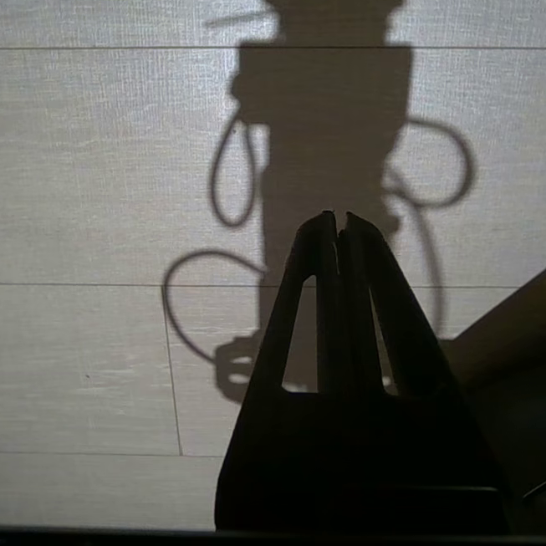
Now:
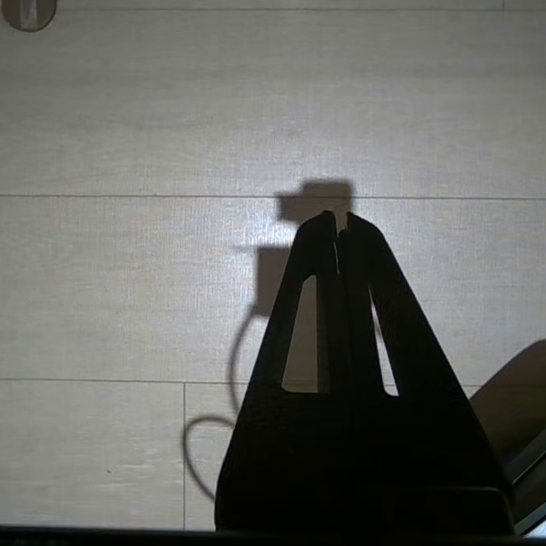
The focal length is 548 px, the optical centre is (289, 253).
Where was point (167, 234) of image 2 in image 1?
[118, 103]
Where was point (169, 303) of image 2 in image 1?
[132, 194]
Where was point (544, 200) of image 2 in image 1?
out of view
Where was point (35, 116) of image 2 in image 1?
out of view
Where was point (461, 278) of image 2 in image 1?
[513, 160]
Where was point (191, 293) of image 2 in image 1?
[158, 181]
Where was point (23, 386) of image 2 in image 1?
out of view
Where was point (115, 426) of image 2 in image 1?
[87, 332]
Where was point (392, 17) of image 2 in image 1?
out of view
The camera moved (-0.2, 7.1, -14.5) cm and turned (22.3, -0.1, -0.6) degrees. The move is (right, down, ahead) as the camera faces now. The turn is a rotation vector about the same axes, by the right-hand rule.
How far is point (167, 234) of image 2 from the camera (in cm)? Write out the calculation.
In image 1: (118, 103)
Lens distortion: small
Corrected for the turn = (118, 103) rotated by (-22.3, 0.1, 0.6) degrees = (124, 319)
Disparity in y = 319 - 234 = 85 px
Pixels from centre = 319 - 253 = 66 px
Depth = (focal length × move down - pixels from centre × move ahead) / disparity = (548 × 7.1 - 66 × (-14.5)) / 85 = (3890.8 - (-957)) / 85 = 4847.8 / 85 = 57.0 cm
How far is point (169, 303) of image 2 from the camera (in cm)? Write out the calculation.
In image 1: (132, 194)
Lens distortion: small
Corrected for the turn = (132, 194) rotated by (-22.3, 0.1, 0.6) degrees = (127, 410)
Disparity in y = 410 - 303 = 107 px
Pixels from centre = 410 - 253 = 157 px
Depth = (focal length × move down - pixels from centre × move ahead) / disparity = (548 × 7.1 - 157 × (-14.5)) / 107 = (3890.8 - (-2276.5)) / 107 = 6167.3 / 107 = 57.6 cm
